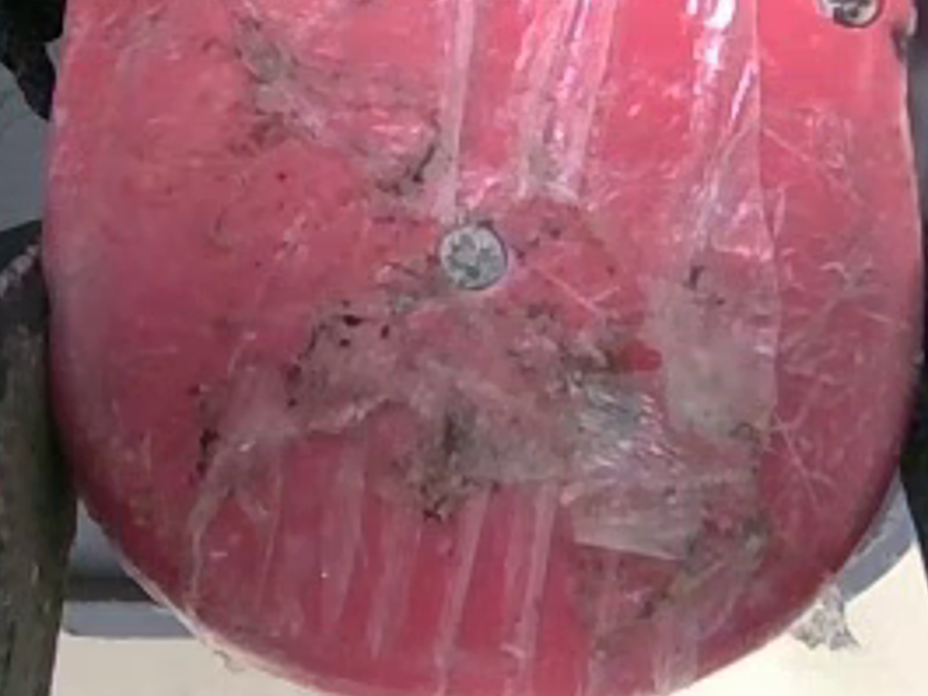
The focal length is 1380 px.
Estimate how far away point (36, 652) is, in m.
0.08
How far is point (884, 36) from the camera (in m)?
0.09
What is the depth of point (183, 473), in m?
0.08
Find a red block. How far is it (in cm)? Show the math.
Location: (485, 236)
Edge pixels: (50, 276), (919, 276)
Span in pixels = 919 - 50 = 869 px
Real span: about 5.4 cm
Distance from the camera = focal length * real span / span in pixels = 1380 * 5.4 / 869 = 8.6 cm
